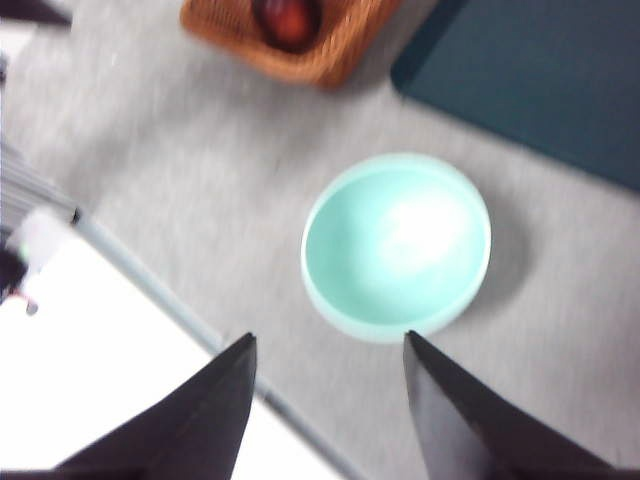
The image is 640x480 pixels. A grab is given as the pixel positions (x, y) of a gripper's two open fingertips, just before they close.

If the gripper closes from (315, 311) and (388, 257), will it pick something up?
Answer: Yes

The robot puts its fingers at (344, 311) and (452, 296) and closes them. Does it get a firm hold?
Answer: No

